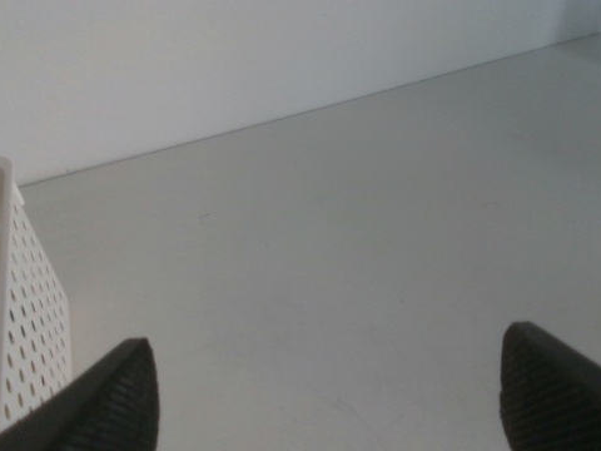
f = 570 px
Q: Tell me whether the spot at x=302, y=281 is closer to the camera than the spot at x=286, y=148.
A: Yes
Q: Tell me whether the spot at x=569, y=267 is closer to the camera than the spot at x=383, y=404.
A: No
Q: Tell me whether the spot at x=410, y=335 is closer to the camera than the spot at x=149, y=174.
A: Yes
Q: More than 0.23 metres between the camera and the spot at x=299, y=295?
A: Yes
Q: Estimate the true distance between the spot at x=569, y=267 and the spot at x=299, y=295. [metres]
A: 0.228
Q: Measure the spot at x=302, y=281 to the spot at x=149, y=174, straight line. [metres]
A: 0.228
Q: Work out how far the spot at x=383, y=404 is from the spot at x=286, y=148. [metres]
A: 0.312
